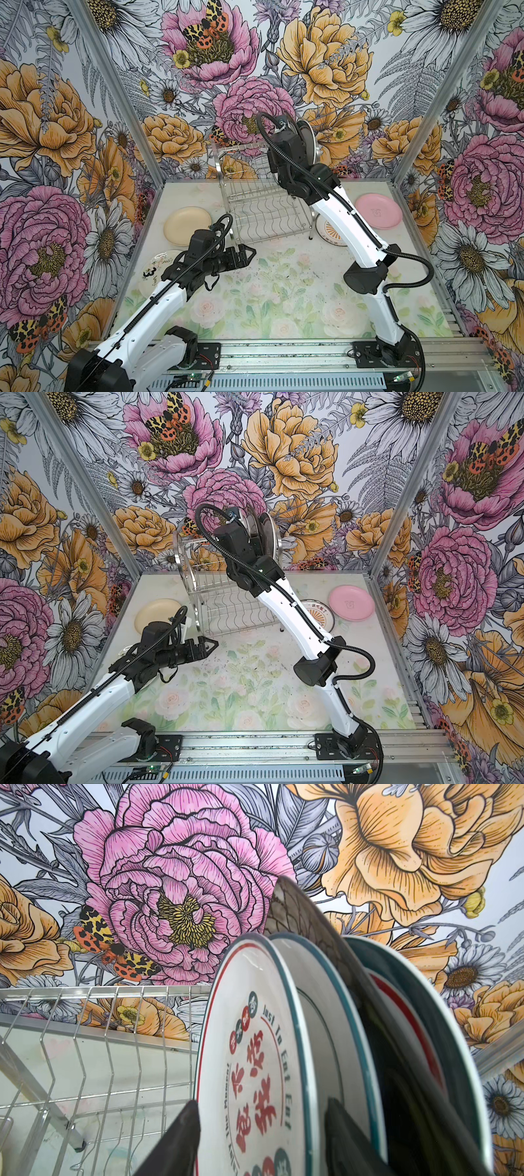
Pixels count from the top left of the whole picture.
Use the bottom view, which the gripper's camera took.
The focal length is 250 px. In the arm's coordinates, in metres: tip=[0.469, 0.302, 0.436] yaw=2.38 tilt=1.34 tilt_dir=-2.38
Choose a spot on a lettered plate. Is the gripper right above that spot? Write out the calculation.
Lettered plate: at (251, 1063)
Where the gripper would land: (235, 1168)
Gap right in the picture ~ 0.002 m
Gap up in the picture ~ 0.039 m
Picture right, in the arm's axes = (cos(yaw), sin(yaw)) = (cos(2.38), sin(2.38)) = (-0.724, 0.690)
Picture up, in the arm's axes = (-sin(yaw), cos(yaw)) = (-0.690, -0.724)
Move = gap right * picture right + gap up * picture up = 0.002 * (-0.724, 0.690) + 0.039 * (-0.690, -0.724) = (-0.028, -0.027) m
Goal = tip + move = (0.469, 0.302) + (-0.028, -0.027) = (0.441, 0.275) m
Distance to move = sqrt((-0.028)**2 + (-0.027)**2) = 0.039 m
Lined up (within 0.02 m)? 0.039 >= 0.02, so no
